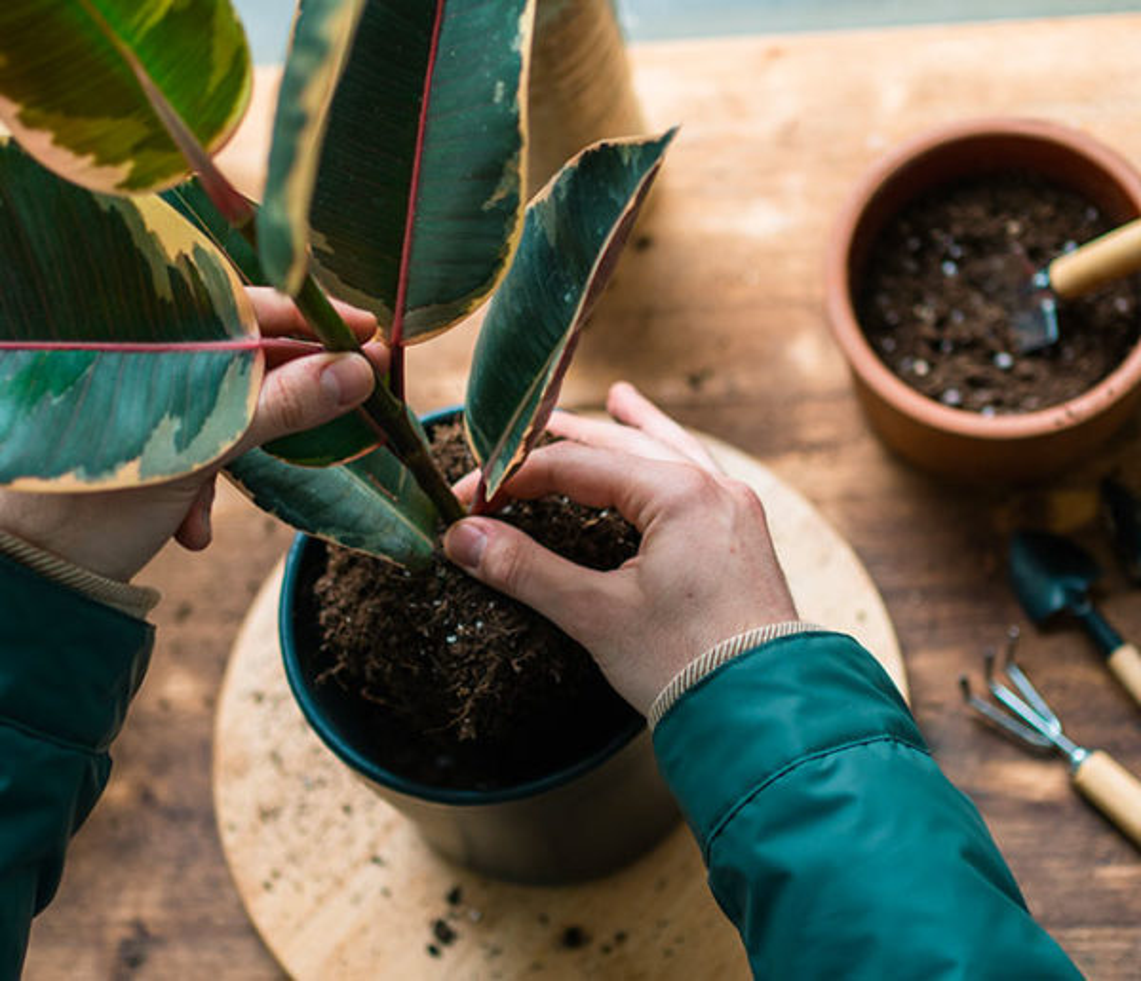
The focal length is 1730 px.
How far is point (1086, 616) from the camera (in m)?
0.915
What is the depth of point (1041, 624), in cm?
93.2
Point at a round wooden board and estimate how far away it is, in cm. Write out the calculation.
Pixel: (402, 890)
Edge pixels: (242, 896), (904, 691)
Size in pixels = sqrt((904 - 242)^2 + (896 - 691)^2) = 693 px
Actual size: about 35.6 cm
Distance from the camera = focal length * actual size / size in pixels = 1730 * 35.6 / 693 = 88.9 cm
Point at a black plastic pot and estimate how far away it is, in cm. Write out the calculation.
Pixel: (504, 818)
Edge pixels: (284, 658), (638, 856)
Size in pixels = sqrt((638 - 284)^2 + (856 - 658)^2) = 406 px
Actual size: about 17.9 cm
Distance from the camera = focal length * actual size / size in pixels = 1730 * 17.9 / 406 = 76.3 cm
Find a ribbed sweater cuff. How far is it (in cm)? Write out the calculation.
Pixel: (717, 660)
Edge pixels: (647, 715), (801, 620)
Size in pixels = sqrt((801 - 647)^2 + (715 - 620)^2) = 181 px
Actual size: about 7.2 cm
Distance from the camera = focal length * actual size / size in pixels = 1730 * 7.2 / 181 = 68.8 cm
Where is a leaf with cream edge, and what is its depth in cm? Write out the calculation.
Pixel: (552, 297)
Edge pixels: (480, 502), (620, 141)
Size in pixels = sqrt((620 - 480)^2 + (502 - 141)^2) = 387 px
Actual size: about 14.3 cm
Distance from the camera = focal length * actual size / size in pixels = 1730 * 14.3 / 387 = 63.9 cm
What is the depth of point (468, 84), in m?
0.609
